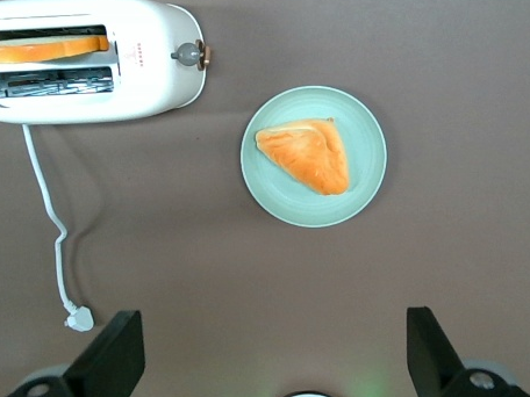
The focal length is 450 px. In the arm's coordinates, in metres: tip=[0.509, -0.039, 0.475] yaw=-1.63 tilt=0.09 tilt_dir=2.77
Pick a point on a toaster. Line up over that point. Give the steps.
Toaster: pixel (73, 57)
Spot straight below the gripper: (310, 116)
Offset right in the picture ≈ -0.236 m
Offset up in the picture ≈ 0.088 m
Picture right, in the arm's axes = (cos(yaw), sin(yaw)) = (cos(-1.63), sin(-1.63)) = (-0.059, -0.998)
Picture up, in the arm's axes = (-sin(yaw), cos(yaw)) = (0.998, -0.059)
Move = offset right · picture right + offset up · picture up = -0.236 · (-0.059, -0.998) + 0.088 · (0.998, -0.059) = (0.102, 0.230) m
New position = tip + move = (0.509, -0.039) + (0.102, 0.230) = (0.611, 0.191) m
Length of the move = √(0.102² + 0.230²) = 0.252 m
Lined up before the move (within 0.02 m)? 0.252 ≥ 0.02, so no
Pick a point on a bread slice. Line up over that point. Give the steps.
Bread slice: pixel (306, 146)
Spot straight below the gripper: (310, 116)
Offset right in the picture ≈ -0.006 m
Offset up in the picture ≈ -0.033 m
Picture right, in the arm's axes = (cos(yaw), sin(yaw)) = (cos(-1.63), sin(-1.63)) = (-0.059, -0.998)
Picture up, in the arm's axes = (-sin(yaw), cos(yaw)) = (0.998, -0.059)
Move = offset right · picture right + offset up · picture up = -0.006 · (-0.059, -0.998) + (-0.033) · (0.998, -0.059) = (-0.033, 0.008) m
New position = tip + move = (0.509, -0.039) + (-0.033, 0.008) = (0.476, -0.031) m
Length of the move = √((-0.033)² + 0.008²) = 0.034 m
Lined up before the move (within 0.02 m)? 0.034 ≥ 0.02, so no
